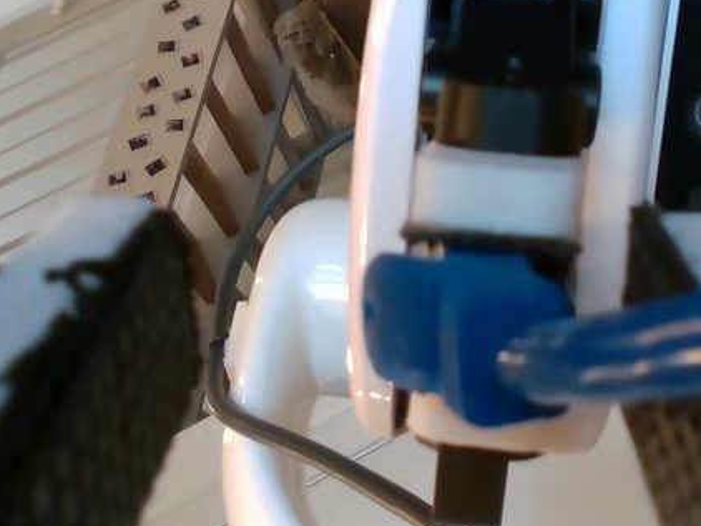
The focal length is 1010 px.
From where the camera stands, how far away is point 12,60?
141.24 inches

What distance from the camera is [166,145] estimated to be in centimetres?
377.6

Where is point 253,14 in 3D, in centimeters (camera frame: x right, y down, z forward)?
(-37.9, -97.4, 397.5)

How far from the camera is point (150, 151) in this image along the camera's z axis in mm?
3771

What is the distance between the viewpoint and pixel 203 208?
14.147 feet

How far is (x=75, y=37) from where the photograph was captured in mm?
3592

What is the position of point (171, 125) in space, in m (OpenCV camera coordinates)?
(-0.649, -0.505, 3.754)

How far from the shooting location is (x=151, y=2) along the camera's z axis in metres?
3.587

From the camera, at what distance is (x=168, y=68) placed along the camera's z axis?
366.4 centimetres

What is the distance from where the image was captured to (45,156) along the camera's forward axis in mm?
3733

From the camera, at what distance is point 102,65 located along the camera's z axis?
11.984 ft

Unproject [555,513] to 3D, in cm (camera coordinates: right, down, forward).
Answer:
(31.2, 38.1, 153.7)
